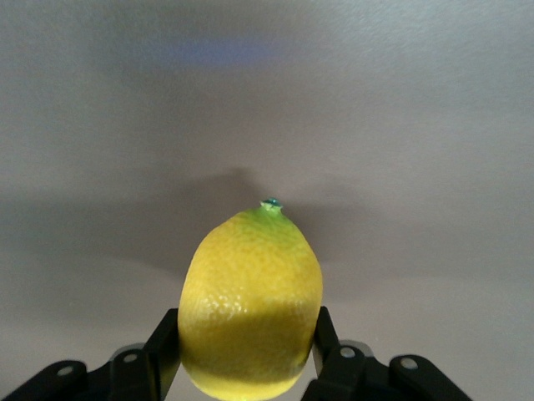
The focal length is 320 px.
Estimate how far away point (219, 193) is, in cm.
17.9
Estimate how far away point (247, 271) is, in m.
0.13
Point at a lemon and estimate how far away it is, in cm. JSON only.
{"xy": [251, 296], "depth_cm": 12.5}
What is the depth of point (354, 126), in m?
0.15
